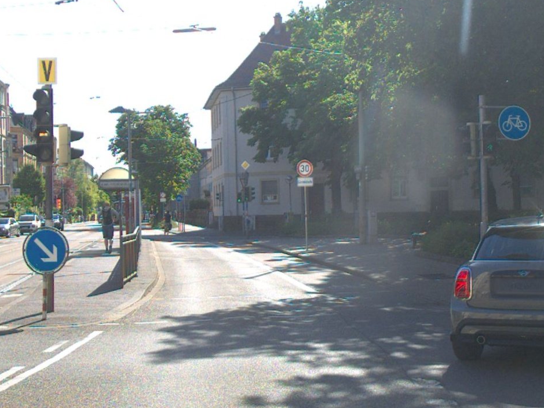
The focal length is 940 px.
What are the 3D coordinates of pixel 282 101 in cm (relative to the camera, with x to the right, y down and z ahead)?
(69, -652, 6239)

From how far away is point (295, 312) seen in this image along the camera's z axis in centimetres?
1454

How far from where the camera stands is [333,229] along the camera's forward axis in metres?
45.5

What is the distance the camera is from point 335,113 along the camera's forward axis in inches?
1794

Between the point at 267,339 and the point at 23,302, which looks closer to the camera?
the point at 267,339

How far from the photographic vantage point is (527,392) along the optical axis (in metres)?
8.01

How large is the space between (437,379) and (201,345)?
3.18 metres

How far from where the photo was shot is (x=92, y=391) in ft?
26.4

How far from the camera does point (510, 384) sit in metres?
8.26

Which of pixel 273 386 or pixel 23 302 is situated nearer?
pixel 273 386

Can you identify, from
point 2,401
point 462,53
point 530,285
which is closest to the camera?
point 2,401

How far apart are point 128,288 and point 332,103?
116 feet

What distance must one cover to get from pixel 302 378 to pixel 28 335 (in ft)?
14.7

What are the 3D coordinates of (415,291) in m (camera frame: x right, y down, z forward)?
(2.84, 1.66, 18.52)

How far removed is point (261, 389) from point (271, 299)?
347 inches

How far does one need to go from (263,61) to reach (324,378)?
57506 millimetres

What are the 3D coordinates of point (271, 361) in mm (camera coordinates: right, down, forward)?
(-9, 1533, 9564)

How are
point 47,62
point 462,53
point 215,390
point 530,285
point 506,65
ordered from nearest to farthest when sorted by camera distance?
point 215,390
point 530,285
point 47,62
point 506,65
point 462,53

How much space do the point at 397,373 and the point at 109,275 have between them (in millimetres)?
12532

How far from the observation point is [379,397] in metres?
7.88

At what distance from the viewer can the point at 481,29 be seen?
68.2ft

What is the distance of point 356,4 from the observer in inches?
865

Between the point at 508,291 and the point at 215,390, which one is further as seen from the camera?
the point at 508,291
